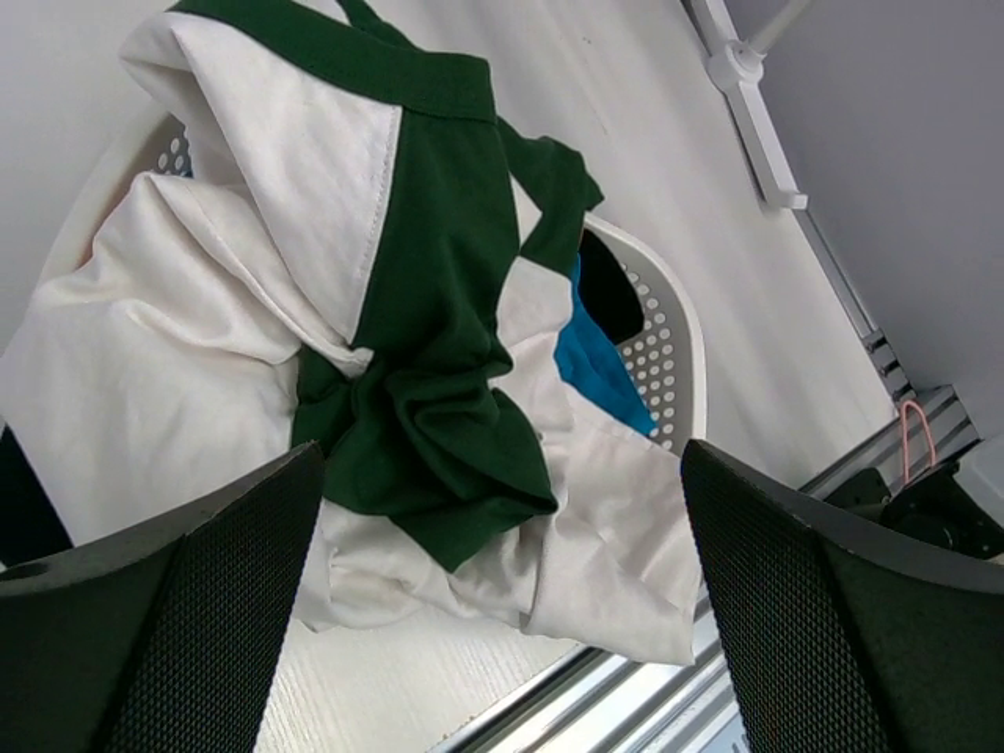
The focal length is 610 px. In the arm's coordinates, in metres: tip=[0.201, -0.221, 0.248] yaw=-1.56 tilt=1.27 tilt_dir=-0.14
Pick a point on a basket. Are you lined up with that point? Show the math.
Basket: pixel (675, 338)
Where the gripper would land if lowered vertically: (372, 520)
Gap right in the image ≈ 0.206 m
Gap up in the image ≈ 0.138 m
Image right, in the arm's axes = (cos(yaw), sin(yaw)) = (cos(-1.56), sin(-1.56)) = (0.011, -1.000)
Image up, in the arm's axes = (-sin(yaw), cos(yaw)) = (1.000, 0.011)
Move = gap right × image right + gap up × image up = 0.206 × (0.011, -1.000) + 0.138 × (1.000, 0.011) = (0.140, -0.204) m
Target = tip + move = (0.201, -0.221) + (0.140, -0.204) = (0.341, -0.425) m
Length of the move = √(0.140² + (-0.204)²) = 0.247 m
Lined up (within 0.02 m)? 0.247 ≥ 0.02, so no
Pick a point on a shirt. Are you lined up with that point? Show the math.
Shirt: pixel (424, 392)
Where the gripper would land if lowered vertically: (372, 520)
Gap right in the image ≈ 0.010 m
Gap up in the image ≈ 0.047 m
Image right, in the arm's axes = (cos(yaw), sin(yaw)) = (cos(-1.56), sin(-1.56)) = (0.011, -1.000)
Image up, in the arm's axes = (-sin(yaw), cos(yaw)) = (1.000, 0.011)
Move = gap right × image right + gap up × image up = 0.010 × (0.011, -1.000) + 0.047 × (1.000, 0.011) = (0.047, -0.009) m
Target = tip + move = (0.201, -0.221) + (0.047, -0.009) = (0.248, -0.230) m
Length of the move = √(0.047² + (-0.009)²) = 0.048 m
Lined up (within 0.02 m)? 0.048 ≥ 0.02, so no
